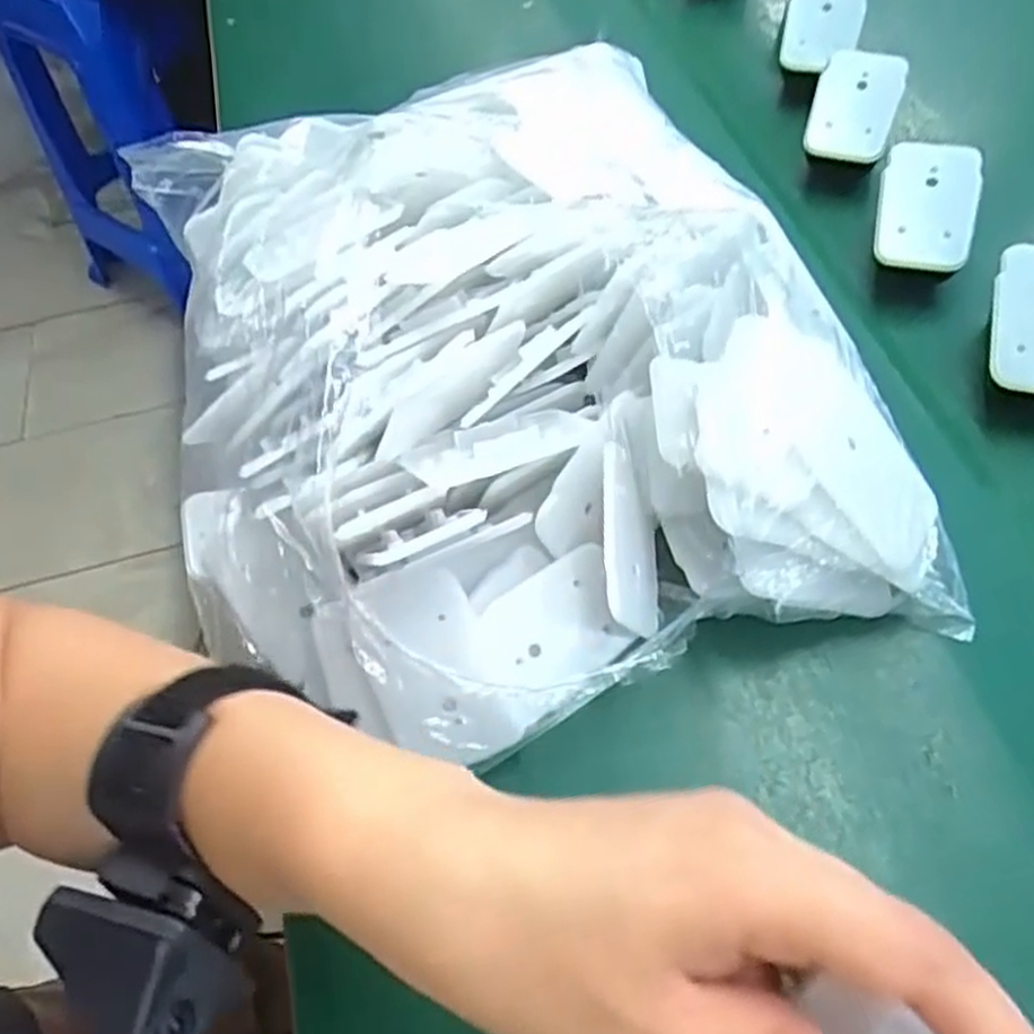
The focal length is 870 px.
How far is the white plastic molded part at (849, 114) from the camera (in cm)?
46.2
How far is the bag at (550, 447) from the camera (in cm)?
35.2
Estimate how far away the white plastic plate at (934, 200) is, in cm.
41.2
